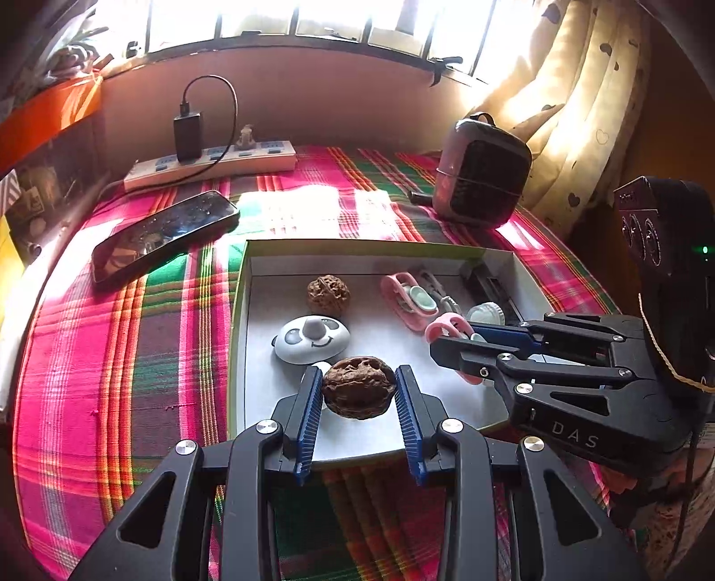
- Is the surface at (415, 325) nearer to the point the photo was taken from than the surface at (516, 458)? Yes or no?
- no
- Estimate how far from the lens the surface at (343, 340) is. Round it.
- 16 centimetres
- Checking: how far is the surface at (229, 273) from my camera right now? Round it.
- 20 centimetres
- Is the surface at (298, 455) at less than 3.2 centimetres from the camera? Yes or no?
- no
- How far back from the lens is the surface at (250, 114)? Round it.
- 39 centimetres
